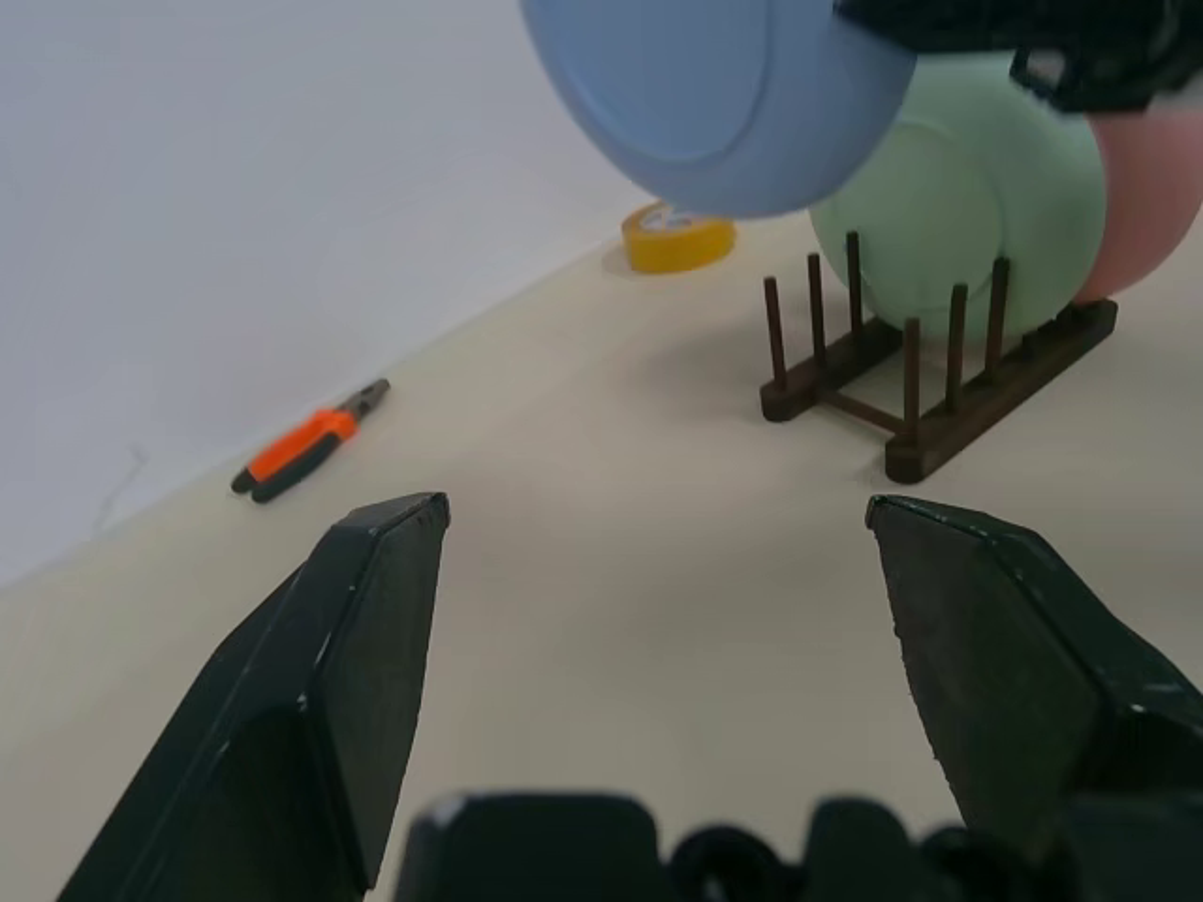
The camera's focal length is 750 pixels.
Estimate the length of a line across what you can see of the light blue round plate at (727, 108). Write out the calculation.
Physical size ~ 11.7 cm
Opposite edges: (568, 108), (899, 108)
Apparent size = 899 - 568 = 331 px
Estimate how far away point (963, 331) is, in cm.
37.5
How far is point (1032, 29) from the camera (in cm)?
19.5
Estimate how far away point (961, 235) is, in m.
0.382
